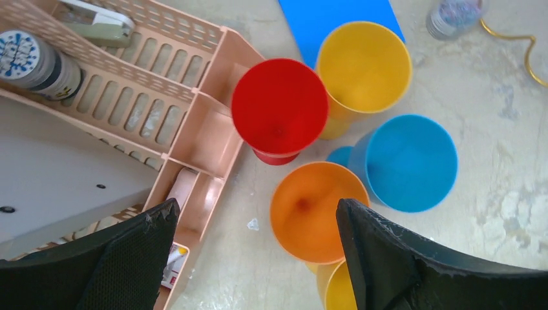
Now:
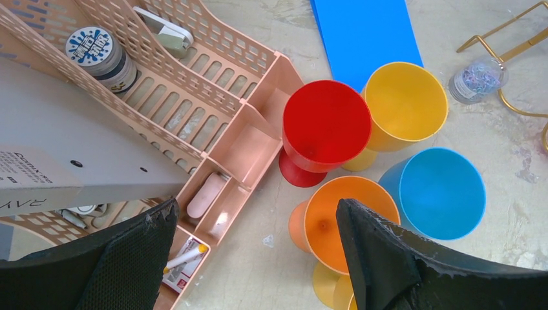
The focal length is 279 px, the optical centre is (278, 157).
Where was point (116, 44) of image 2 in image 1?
[45, 47]
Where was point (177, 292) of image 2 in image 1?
[169, 288]
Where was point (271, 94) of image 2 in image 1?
[230, 71]
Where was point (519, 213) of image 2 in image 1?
[502, 154]
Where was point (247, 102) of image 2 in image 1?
[199, 90]
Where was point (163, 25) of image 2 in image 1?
[95, 13]
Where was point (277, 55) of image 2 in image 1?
[224, 30]
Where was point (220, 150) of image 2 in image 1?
[182, 146]
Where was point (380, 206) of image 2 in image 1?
[350, 186]
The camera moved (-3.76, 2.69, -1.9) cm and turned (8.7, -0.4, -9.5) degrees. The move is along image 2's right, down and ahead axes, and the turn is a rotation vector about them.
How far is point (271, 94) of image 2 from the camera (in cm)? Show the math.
Same point in image 1: (230, 71)
Lens distortion: small
With the camera's turn undone = (230, 71) rotated by (-8.7, 0.4, 9.5) degrees = (245, 109)
Parallax in x = 245 - 271 = -26 px
Pixels from centre = 245 - 278 = -33 px
Depth = (focal length * move right - pixels from centre * move ahead) / parallax = (279 * (-3.76) - (-33) * (-1.9)) / (-26) = (-1049.04 - 62.7) / (-26) = -1111.74 / (-26) = 42.8 cm
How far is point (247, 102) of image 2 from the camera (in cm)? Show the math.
Same point in image 1: (199, 90)
Lens distortion: small
With the camera's turn undone = (199, 90) rotated by (-8.7, 0.4, 9.5) degrees = (212, 122)
Parallax in x = 212 - 247 = -35 px
Pixels from centre = 212 - 278 = -66 px
Depth = (focal length * move right - pixels from centre * move ahead) / parallax = (279 * (-3.76) - (-66) * (-1.9)) / (-35) = (-1049.04 - 125.4) / (-35) = -1174.44 / (-35) = 33.6 cm
